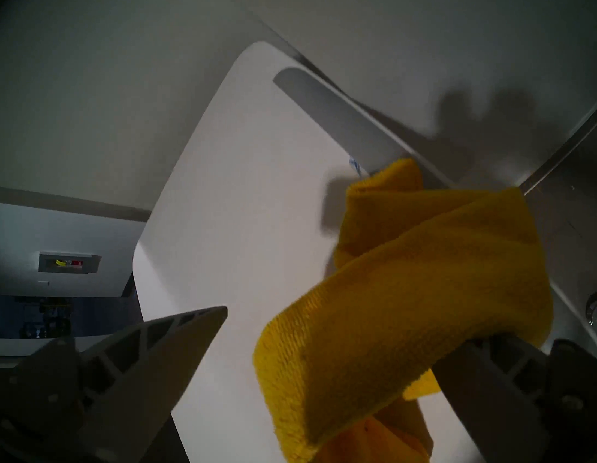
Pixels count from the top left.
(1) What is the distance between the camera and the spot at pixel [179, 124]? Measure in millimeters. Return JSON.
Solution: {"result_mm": 466}
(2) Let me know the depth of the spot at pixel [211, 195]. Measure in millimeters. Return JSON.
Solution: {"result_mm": 347}
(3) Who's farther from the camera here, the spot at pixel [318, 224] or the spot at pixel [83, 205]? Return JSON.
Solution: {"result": "spot at pixel [83, 205]"}
